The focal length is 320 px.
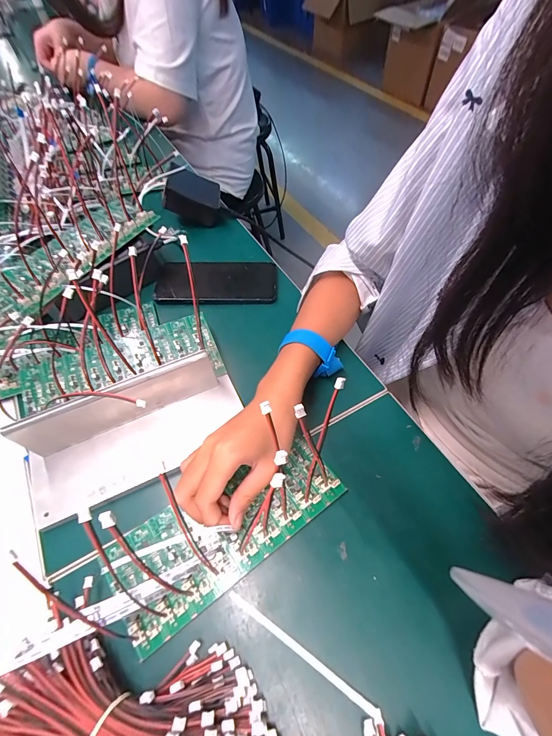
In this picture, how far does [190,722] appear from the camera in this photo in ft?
0.599

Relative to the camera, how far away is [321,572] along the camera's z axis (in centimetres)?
25.0

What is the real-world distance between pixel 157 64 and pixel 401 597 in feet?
2.997

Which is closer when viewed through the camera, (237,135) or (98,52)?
(98,52)

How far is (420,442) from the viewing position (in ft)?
1.007

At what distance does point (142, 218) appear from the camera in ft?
1.387

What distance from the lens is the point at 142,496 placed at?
292mm

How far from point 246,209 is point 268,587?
3.401ft

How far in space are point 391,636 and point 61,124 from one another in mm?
712

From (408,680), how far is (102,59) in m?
1.076

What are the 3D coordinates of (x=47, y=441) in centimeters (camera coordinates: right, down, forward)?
(-20.4, 6.7, 28.9)

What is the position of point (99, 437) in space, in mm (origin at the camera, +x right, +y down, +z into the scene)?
(-170, 68, 311)

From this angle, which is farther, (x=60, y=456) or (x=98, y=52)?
(x=98, y=52)

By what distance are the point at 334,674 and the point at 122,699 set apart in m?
0.139

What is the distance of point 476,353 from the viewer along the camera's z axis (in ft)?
0.799

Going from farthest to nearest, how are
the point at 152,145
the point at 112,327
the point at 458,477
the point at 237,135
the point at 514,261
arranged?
the point at 237,135
the point at 152,145
the point at 112,327
the point at 458,477
the point at 514,261

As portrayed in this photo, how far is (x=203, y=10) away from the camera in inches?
27.45

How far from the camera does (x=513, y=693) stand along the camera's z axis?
0.619ft

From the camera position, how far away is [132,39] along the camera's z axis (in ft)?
2.220

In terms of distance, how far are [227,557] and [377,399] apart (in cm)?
20.7

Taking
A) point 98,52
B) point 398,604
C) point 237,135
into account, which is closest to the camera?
point 398,604

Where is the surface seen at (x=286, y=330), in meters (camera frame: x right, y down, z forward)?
(0.013, -0.044, 0.399)

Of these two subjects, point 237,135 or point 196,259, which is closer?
point 196,259
